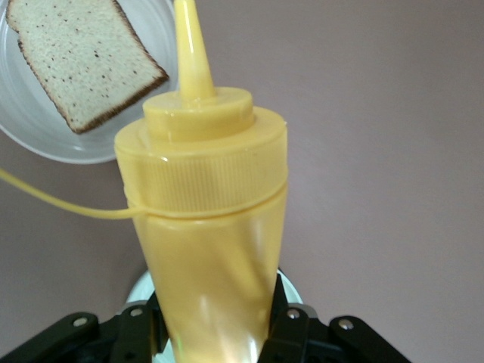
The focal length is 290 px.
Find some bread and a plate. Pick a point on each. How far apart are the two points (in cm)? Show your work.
Bread: at (81, 47), depth ~ 27.0 cm
Plate: at (31, 120), depth ~ 28.4 cm
Difference across the image ~ 8.6 cm
Depth difference = 28.4 - 27.0 = 1.4 cm
Total distance = sqrt(difference across the image**2 + depth difference**2) = sqrt(8.6**2 + 1.4**2) = 8.7 cm
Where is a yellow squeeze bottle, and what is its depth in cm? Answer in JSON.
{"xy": [202, 162], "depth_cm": 8.5}
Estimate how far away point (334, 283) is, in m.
0.336
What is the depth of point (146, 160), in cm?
8.6
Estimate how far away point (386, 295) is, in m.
0.341
